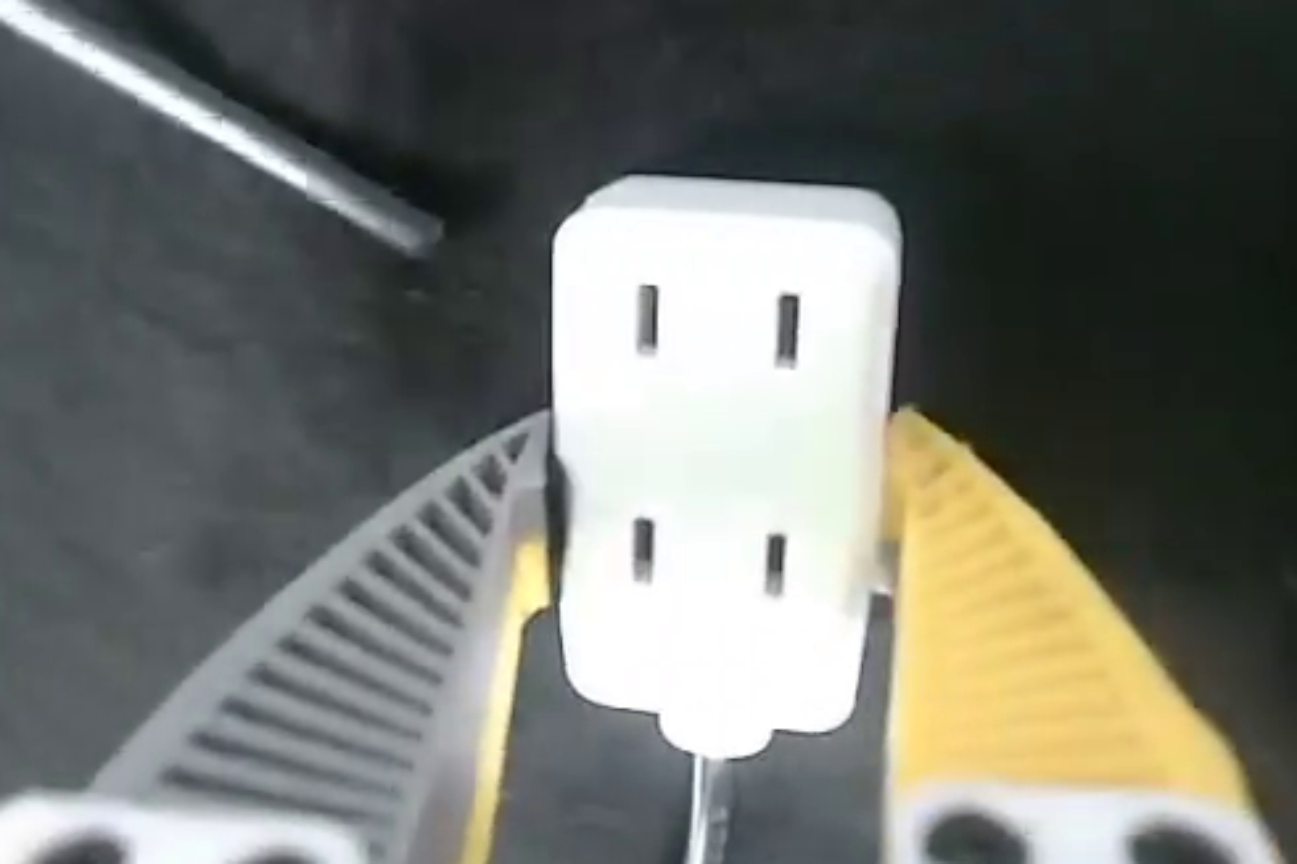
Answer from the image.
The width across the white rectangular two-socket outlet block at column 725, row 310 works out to 2.8 centimeters.
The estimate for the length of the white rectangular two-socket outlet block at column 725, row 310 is 5.2 centimeters.
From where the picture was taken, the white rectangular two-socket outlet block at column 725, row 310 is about 9.9 centimeters away.
